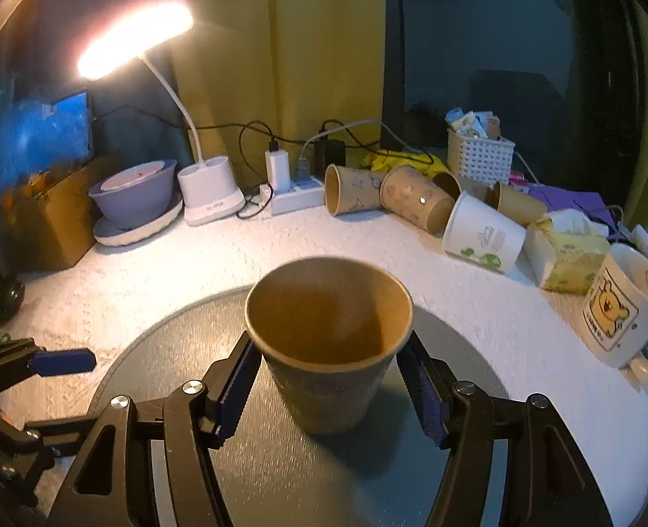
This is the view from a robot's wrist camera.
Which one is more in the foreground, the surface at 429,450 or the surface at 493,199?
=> The surface at 429,450.
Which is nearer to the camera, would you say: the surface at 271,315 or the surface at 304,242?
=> The surface at 271,315.
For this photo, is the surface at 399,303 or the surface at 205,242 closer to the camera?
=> The surface at 399,303.
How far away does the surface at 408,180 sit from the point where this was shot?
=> 12.7 inches.
